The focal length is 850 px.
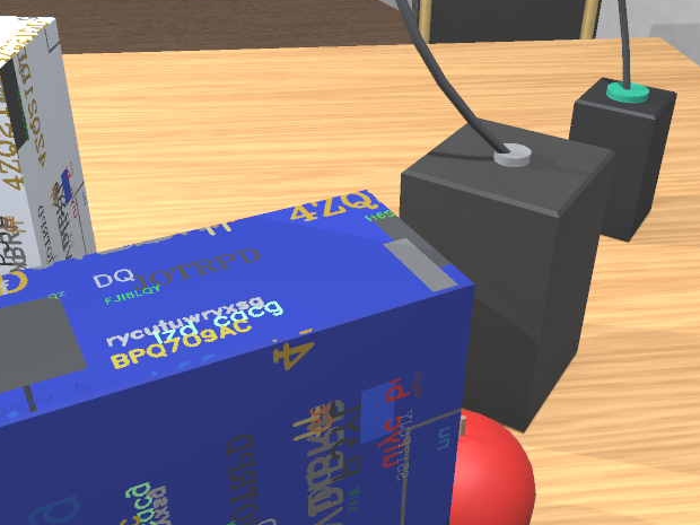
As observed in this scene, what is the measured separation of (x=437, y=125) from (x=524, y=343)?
43.1 cm

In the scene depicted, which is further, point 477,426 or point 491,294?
point 491,294

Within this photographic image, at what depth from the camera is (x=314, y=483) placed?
0.800ft

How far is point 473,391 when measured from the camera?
480 millimetres

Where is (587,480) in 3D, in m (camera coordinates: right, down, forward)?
(0.125, 0.114, 0.447)

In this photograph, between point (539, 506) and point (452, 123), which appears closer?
point (539, 506)

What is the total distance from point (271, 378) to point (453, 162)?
255 millimetres

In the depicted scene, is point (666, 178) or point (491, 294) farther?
point (666, 178)

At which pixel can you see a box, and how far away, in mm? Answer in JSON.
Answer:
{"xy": [34, 151], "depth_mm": 477}

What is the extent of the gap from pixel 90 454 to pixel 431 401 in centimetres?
9.9

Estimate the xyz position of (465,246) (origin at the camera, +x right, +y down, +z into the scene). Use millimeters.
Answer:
(59, -8, 438)

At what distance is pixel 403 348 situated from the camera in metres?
0.234

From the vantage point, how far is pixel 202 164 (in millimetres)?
760

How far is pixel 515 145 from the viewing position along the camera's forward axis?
453mm

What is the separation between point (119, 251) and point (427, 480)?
0.388 feet

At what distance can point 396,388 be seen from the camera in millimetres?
240

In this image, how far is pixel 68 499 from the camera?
204mm

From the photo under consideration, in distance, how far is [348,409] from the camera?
0.235 meters
